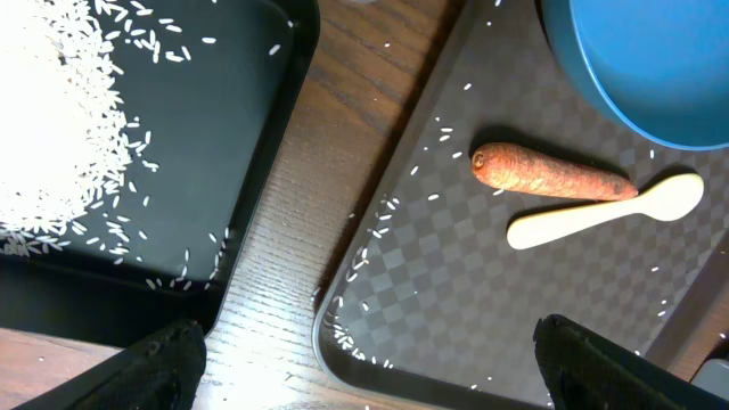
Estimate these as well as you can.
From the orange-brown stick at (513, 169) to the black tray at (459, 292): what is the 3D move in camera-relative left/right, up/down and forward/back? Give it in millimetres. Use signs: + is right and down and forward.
-17, 79, 48
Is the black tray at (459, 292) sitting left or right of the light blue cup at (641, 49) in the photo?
left
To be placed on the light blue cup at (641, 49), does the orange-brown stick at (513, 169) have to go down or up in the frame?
up
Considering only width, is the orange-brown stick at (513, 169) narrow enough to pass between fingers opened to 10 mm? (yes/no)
no
